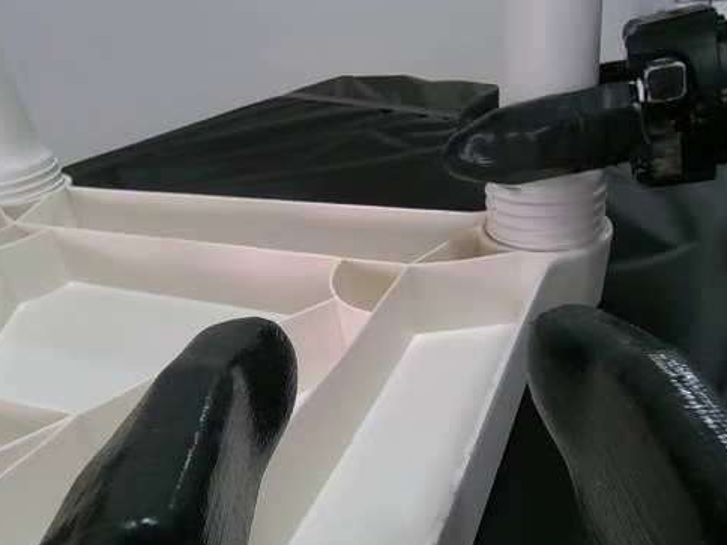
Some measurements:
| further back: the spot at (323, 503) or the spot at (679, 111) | the spot at (679, 111) |
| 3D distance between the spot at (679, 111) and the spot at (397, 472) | 0.157 metres |
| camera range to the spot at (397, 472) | 0.191 metres |
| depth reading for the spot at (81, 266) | 0.354 metres |
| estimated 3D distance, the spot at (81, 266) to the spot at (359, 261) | 0.178 metres |
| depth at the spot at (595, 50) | 0.241 metres |
